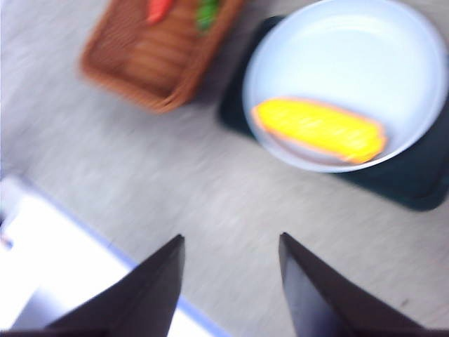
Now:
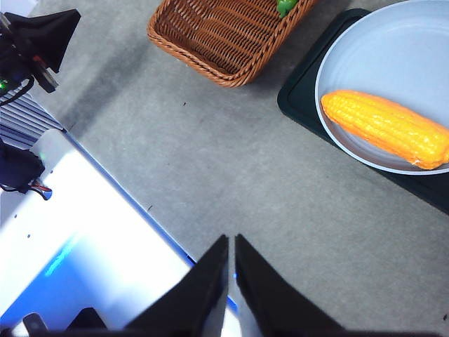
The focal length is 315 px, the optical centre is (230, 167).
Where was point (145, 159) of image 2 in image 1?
[99, 195]
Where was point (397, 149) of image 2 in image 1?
[330, 148]
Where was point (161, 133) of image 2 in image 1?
[111, 167]
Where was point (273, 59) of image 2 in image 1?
[205, 76]
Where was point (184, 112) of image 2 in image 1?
[130, 142]
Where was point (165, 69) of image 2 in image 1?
[107, 101]
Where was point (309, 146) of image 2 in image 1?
[254, 156]
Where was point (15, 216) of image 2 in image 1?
out of view
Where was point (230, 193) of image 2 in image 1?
[186, 215]
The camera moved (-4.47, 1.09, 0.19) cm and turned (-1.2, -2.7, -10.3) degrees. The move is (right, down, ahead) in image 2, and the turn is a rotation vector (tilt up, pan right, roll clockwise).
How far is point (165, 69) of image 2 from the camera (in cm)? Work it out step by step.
In image 1: (107, 101)
Lens distortion: small
Without the rotation = (107, 101) rotated by (1.2, 2.7, 10.3) degrees = (137, 76)
Disparity in x = 137 - 165 = -28 px
Pixels from centre = 137 - 230 = -93 px
Depth = (focal length * move right - pixels from centre * move ahead) / disparity = (315 * (-4.47) - (-93) * 0.19) / (-28) = (-1408.05 - (-17.67)) / (-28) = -1390.38 / (-28) = 49.7 cm
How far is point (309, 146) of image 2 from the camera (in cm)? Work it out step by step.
In image 1: (254, 156)
Lens distortion: small
Without the rotation = (254, 156) rotated by (1.2, 2.7, 10.3) degrees = (271, 155)
Disparity in x = 271 - 309 = -38 px
Pixels from centre = 271 - 230 = 41 px
Depth = (focal length * move right - pixels from centre * move ahead) / disparity = (315 * (-4.47) - 41 * 0.19) / (-38) = (-1408.05 - 7.79) / (-38) = -1415.84 / (-38) = 37.3 cm
